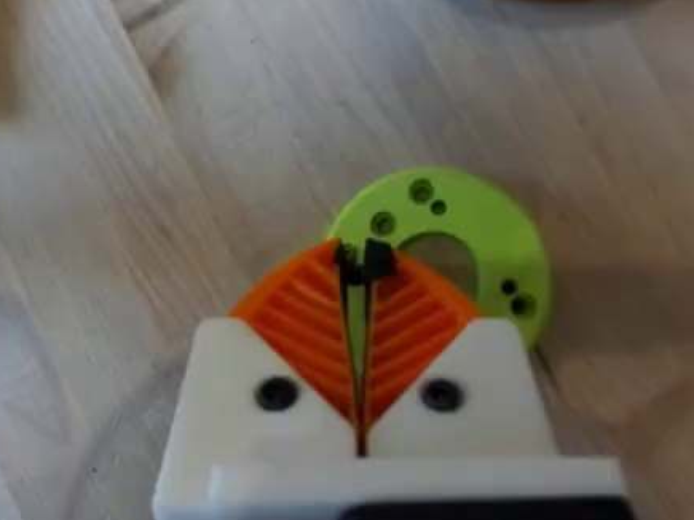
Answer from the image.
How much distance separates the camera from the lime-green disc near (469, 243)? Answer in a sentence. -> The lime-green disc near (469, 243) has a depth from the camera of 9.0 inches.
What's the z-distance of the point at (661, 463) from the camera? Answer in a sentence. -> In this image, the depth of the point at (661, 463) is roughly 9.3 inches.
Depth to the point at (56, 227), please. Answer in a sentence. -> The range from the camera to the point at (56, 227) is 10.3 inches.
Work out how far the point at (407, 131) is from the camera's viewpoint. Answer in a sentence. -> The point at (407, 131) is at a depth of 10.0 inches.
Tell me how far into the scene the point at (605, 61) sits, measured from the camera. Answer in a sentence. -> The camera depth at the point at (605, 61) is 9.9 inches.
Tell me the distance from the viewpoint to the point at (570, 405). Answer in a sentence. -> The point at (570, 405) is at a depth of 9.5 inches.
